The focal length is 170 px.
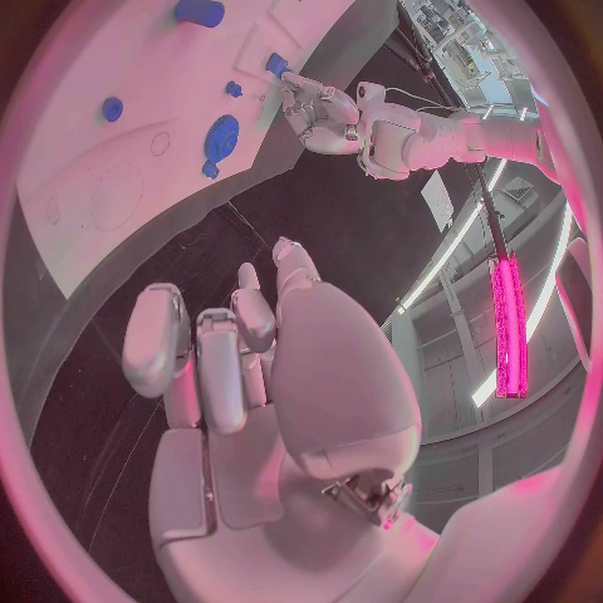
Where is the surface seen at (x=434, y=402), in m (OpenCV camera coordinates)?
(2.114, 1.241, 1.891)

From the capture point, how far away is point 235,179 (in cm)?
33.3

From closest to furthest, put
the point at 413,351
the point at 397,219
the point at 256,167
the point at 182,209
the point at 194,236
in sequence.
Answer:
the point at 182,209
the point at 256,167
the point at 194,236
the point at 397,219
the point at 413,351

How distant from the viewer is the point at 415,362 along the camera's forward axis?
7.072 feet

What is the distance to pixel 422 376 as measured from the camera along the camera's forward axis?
2.238 metres

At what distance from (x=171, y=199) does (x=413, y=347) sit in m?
3.050

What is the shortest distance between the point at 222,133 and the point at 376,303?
1146 mm

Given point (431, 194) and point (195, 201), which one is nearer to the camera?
point (195, 201)

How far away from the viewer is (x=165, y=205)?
18.3cm

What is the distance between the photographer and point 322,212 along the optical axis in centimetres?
97.7

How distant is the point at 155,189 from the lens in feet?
0.483

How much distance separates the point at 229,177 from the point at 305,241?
77.5cm

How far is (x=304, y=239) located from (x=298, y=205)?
17.6 cm

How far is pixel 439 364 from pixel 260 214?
3.013 m

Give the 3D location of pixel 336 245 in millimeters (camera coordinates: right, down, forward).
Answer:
(257, -279, 1028)

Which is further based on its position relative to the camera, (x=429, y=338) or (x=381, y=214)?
(x=429, y=338)

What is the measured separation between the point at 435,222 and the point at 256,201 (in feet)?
3.935

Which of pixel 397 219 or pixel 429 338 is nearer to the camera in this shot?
pixel 397 219

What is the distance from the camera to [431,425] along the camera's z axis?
1.754 metres

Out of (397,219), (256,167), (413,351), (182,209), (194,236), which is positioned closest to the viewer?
(182,209)

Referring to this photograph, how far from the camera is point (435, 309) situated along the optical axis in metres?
2.323

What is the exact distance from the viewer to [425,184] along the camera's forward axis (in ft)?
2.635

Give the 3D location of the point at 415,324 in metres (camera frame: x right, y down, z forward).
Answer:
(2.215, 0.353, 2.664)
